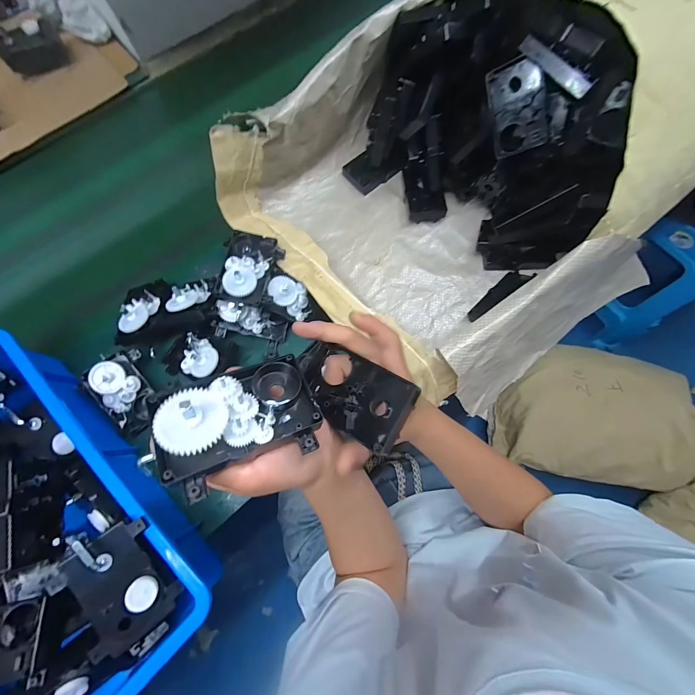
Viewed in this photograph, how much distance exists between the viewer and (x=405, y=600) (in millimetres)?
377

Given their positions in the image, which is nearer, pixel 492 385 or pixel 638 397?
pixel 492 385

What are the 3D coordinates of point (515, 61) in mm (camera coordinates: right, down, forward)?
(209, -357, 393)

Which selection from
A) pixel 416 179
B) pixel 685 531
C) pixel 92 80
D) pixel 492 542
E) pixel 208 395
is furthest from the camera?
pixel 685 531

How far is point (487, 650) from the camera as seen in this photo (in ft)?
0.65

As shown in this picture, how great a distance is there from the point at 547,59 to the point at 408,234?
25.3 cm

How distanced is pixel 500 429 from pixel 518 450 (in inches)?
3.44

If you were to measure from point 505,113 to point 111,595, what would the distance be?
2.345 ft

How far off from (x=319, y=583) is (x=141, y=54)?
1018 millimetres

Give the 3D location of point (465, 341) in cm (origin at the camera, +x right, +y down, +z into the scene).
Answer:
(13.1, -0.7, 34.9)

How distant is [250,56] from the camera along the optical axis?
653mm

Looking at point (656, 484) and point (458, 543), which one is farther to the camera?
point (656, 484)

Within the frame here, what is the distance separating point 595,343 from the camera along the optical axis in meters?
1.20

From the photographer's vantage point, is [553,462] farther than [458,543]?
Yes

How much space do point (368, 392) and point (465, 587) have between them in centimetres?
25.4

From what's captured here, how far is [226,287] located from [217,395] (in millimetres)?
229

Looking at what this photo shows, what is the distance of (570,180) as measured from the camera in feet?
1.35

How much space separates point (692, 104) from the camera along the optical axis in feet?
1.09

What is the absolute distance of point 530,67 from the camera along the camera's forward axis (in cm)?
38.8

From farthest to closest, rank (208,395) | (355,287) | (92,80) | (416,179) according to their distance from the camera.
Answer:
(92,80) → (416,179) → (355,287) → (208,395)

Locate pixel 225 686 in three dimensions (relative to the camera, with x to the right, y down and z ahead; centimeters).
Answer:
(-37.6, 104.4, 97.3)

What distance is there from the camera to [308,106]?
1.298 feet

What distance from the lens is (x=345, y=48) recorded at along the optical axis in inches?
15.18
